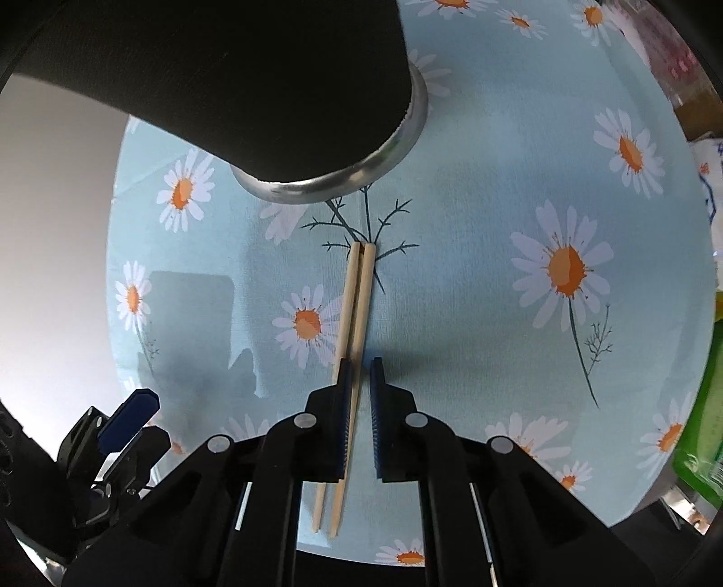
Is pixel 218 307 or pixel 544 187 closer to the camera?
pixel 544 187

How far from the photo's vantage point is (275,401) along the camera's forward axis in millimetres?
145

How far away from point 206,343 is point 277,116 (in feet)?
0.455

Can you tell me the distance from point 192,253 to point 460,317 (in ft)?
0.524

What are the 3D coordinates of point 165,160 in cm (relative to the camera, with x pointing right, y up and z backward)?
(-15.1, 10.9, -15.8)

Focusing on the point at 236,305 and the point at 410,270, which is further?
the point at 236,305

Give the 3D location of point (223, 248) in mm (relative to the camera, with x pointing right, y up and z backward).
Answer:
(-79, 30, -146)

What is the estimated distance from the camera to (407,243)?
123mm

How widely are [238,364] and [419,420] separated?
113 mm

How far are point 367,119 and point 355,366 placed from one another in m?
0.109

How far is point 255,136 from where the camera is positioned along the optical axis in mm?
77

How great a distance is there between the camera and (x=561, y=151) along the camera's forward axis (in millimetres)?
99

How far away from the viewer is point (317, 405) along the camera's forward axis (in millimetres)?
91

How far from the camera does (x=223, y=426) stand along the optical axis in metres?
0.157

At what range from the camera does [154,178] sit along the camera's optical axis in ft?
0.530

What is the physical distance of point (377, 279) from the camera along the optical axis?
127 mm

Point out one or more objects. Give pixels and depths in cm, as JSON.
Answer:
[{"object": "chopsticks", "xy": [350, 343], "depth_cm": 13.1}, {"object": "holder", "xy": [253, 81], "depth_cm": 5.1}]

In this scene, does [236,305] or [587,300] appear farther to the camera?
[236,305]
